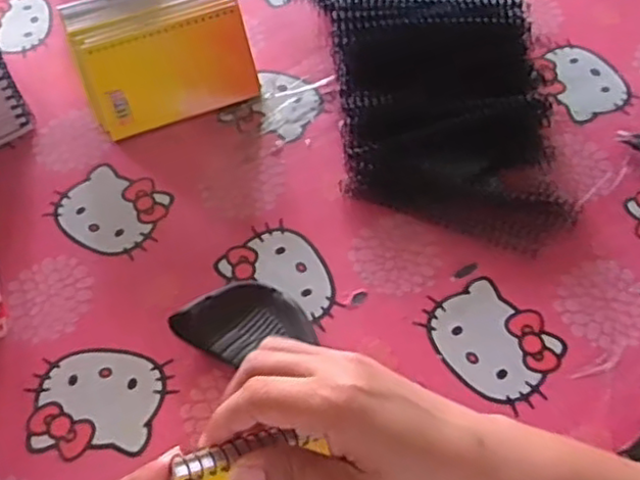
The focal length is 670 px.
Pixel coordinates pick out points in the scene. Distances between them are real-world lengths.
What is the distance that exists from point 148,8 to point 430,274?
31.0 cm

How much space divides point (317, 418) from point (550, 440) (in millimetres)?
116

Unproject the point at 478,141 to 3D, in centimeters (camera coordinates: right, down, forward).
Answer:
(12.4, -8.0, 54.3)

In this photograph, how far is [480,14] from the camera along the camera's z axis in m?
0.544

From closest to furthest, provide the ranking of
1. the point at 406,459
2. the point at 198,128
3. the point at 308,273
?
the point at 406,459
the point at 308,273
the point at 198,128

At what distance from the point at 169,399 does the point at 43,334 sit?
0.102m

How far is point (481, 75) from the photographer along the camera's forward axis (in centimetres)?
54.3

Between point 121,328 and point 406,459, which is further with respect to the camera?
point 121,328

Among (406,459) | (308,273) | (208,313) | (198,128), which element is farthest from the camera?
(198,128)

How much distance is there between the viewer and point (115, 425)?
43.5 centimetres

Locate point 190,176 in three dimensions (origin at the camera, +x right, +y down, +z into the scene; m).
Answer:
(-0.105, -0.052, 0.527)

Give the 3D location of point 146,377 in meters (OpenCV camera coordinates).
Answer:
(-0.118, 0.091, 0.451)

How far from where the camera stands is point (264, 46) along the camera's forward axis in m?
0.603

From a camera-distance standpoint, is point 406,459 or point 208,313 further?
point 208,313

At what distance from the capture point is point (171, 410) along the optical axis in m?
0.442

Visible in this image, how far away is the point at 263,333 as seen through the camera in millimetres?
453

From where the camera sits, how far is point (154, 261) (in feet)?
1.610

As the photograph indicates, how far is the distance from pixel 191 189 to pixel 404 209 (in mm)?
167

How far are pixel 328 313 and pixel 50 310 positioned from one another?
19.7cm

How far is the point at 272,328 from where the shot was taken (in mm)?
457

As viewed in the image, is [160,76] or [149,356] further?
[160,76]

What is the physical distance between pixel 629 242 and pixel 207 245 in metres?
0.310

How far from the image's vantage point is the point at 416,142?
54.6cm
